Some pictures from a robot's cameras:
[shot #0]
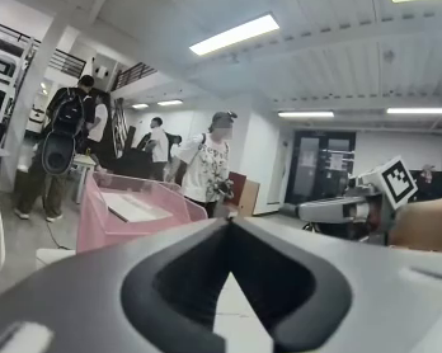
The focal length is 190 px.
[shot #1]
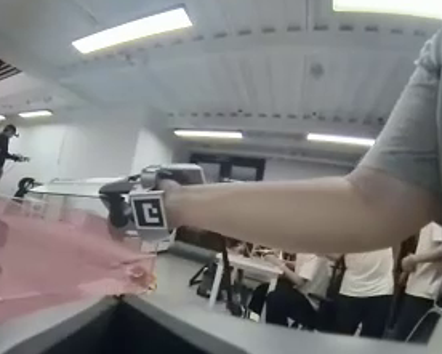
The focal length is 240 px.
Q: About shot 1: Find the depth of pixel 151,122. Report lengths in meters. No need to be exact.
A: 4.3m
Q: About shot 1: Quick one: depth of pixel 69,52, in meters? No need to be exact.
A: 2.6m
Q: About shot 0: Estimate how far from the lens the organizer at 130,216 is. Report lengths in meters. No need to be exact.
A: 0.4m
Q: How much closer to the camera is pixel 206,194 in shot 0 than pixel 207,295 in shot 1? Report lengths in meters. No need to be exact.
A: 1.6m
